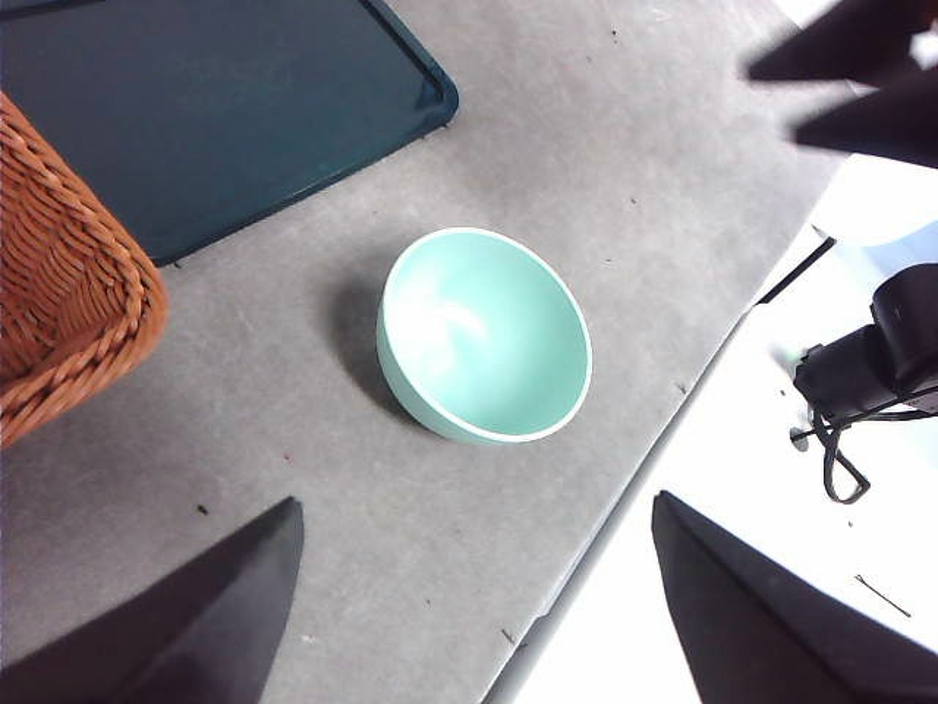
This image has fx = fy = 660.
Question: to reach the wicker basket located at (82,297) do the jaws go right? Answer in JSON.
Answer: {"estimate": false}

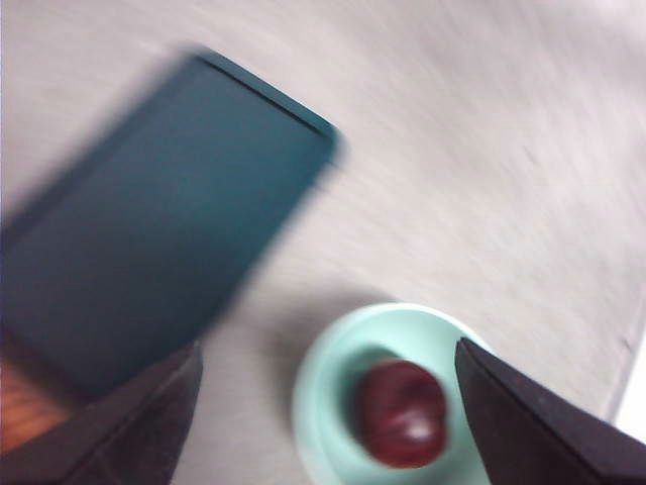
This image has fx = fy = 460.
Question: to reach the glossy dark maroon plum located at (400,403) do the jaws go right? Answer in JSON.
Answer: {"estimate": true}

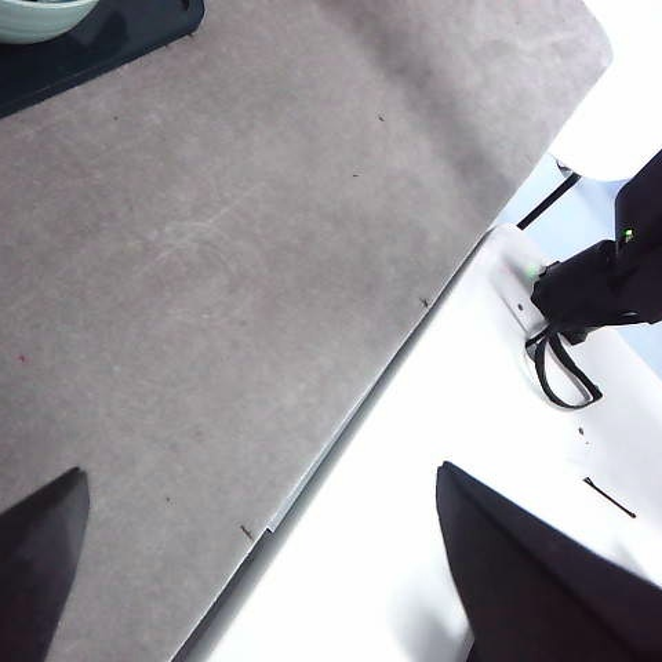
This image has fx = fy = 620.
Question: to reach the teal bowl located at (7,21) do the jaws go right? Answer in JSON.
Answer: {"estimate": false}

